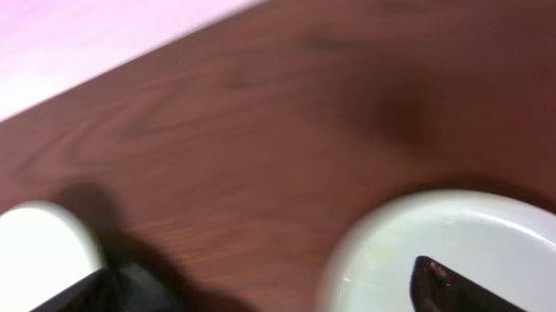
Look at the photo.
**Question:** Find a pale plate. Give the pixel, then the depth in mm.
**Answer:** (487, 240), 233 millimeters

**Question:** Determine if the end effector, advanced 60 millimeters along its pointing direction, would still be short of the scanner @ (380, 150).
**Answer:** Not found.

